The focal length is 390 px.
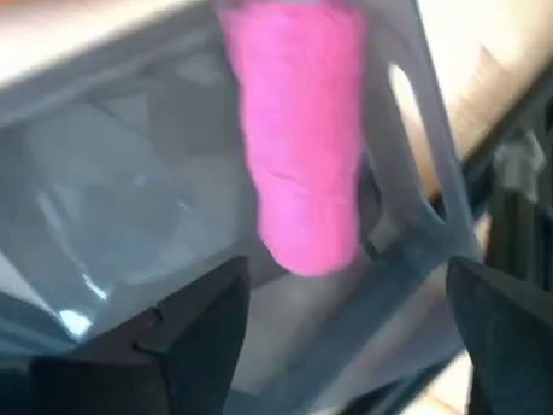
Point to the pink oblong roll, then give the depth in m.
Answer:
(296,136), 0.131 m

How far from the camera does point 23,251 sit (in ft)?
0.66

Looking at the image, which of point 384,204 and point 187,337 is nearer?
point 187,337

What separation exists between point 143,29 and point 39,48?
0.137 ft

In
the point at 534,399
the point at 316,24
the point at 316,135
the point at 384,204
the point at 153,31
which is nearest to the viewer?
the point at 534,399

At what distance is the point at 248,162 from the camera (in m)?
0.14

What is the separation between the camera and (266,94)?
0.403ft

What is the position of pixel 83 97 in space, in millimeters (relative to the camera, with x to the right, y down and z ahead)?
(-82, -47, 176)

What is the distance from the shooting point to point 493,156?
18.0 centimetres

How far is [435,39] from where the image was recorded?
175mm

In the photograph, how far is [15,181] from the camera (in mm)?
188

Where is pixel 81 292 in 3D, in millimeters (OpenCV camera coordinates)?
(-100, 44, 213)

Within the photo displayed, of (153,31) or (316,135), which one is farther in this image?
(153,31)

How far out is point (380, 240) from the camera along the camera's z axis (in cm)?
21.2

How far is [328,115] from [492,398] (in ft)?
0.30

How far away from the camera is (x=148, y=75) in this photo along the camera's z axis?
174 mm

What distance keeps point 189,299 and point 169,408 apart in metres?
0.02

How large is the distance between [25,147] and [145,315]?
146 millimetres
